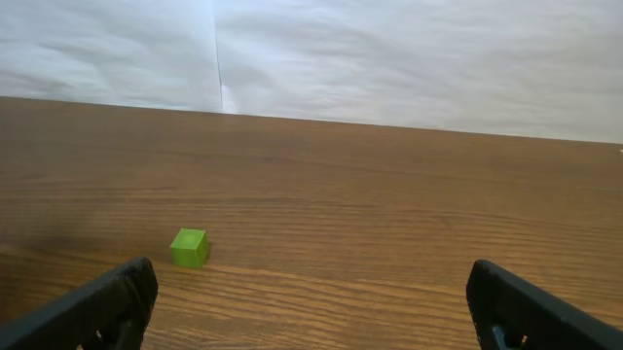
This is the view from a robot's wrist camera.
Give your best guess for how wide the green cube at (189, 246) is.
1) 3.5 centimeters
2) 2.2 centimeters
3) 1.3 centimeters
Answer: 1)
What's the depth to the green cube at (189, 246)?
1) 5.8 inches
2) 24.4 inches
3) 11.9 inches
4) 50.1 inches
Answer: 3)
